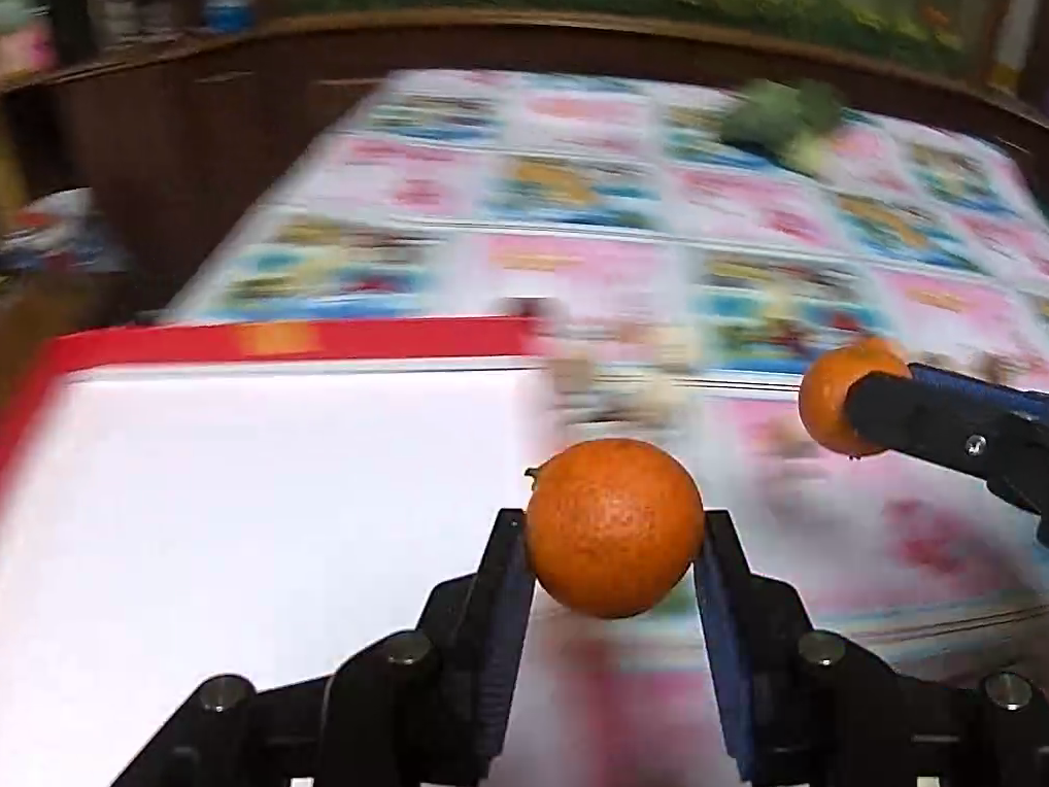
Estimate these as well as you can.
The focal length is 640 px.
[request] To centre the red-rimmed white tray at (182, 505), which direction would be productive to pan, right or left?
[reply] left
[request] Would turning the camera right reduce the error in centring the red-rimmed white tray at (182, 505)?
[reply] no
